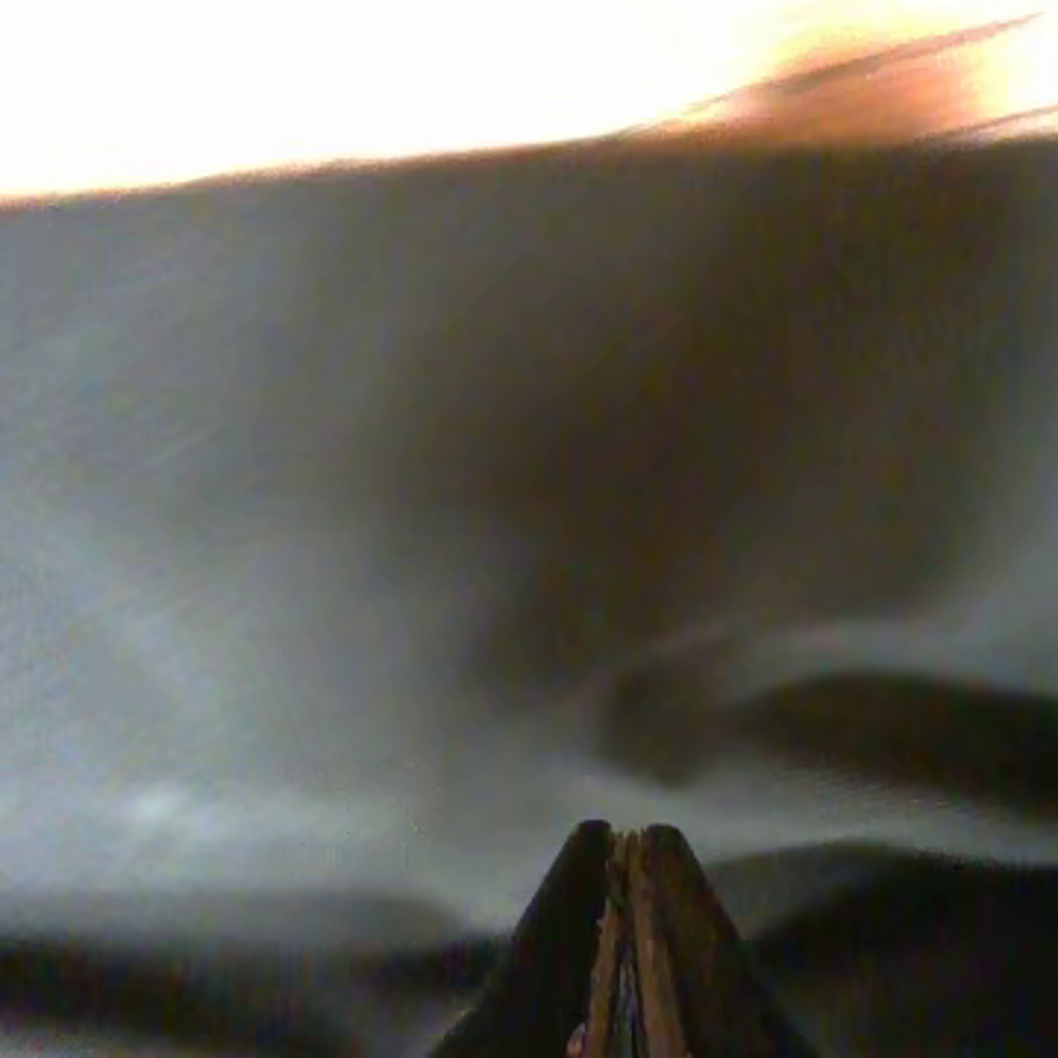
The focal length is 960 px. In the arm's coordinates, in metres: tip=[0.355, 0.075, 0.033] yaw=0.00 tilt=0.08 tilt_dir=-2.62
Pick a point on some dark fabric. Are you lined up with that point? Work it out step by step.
Dark fabric: pixel (348, 524)
Spot straight below the gripper: (644, 653)
Offset right in the image ≈ -0.039 m
Offset up in the image ≈ 0.017 m
Image right, in the arm's axes = (cos(yaw), sin(yaw)) = (cos(0.00), sin(0.00)) = (1.000, 0.000)
Image up, in the arm's axes = (-sin(yaw), cos(yaw)) = (0.000, 1.000)
Move = offset right · image right + offset up · image up = -0.039 · (1.000, 0.000) + 0.017 · (0.000, 1.000) = (-0.039, 0.017) m
Target = tip + move = (0.355, 0.075) + (-0.039, 0.017) = (0.316, 0.092) m
Distance to move = √((-0.039)² + 0.017²) = 0.043 m
Lined up (within 0.02 m)? 0.043 ≥ 0.02, so no
